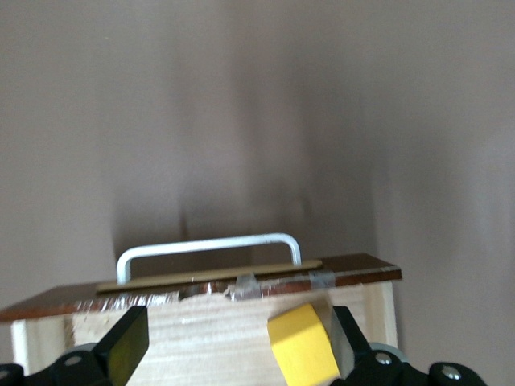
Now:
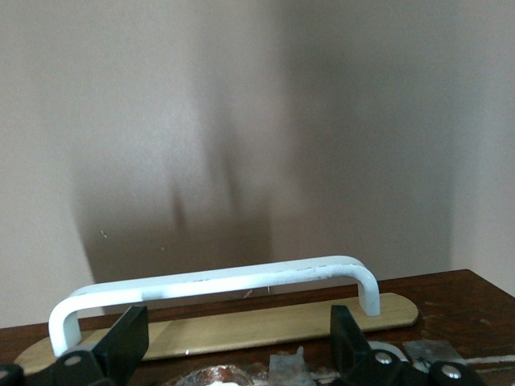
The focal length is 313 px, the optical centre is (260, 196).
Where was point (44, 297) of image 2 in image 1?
hidden
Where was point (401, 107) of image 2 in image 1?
[335, 171]
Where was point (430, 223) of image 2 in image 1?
[362, 251]
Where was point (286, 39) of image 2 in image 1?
[260, 130]
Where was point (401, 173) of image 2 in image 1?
[338, 215]
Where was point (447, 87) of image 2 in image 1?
[364, 159]
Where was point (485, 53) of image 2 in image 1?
[385, 140]
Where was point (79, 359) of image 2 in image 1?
on the gripper
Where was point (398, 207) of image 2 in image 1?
[338, 238]
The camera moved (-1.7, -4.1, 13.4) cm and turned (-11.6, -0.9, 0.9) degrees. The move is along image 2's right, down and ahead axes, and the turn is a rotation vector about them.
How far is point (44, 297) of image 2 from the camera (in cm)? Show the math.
Match in image 1: hidden, so can't triangulate
Estimated depth ≈ 30.7 cm
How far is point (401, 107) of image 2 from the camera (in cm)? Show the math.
Match in image 1: (335, 171)
Lens distortion: small
Corrected for the turn = (335, 171) rotated by (11.6, 0.9, -0.9) degrees = (342, 104)
Disparity in x = 342 − 401 = -59 px
Pixels from centre = 342 − 260 = 82 px
Depth = (focal length × move right − pixels from centre × move ahead) / disparity = (313 × (-1.7) − 82 × 13.4) / (-59) = (-532.1 − 1098.8) / (-59) = -1630.9 / (-59) = 27.6 cm
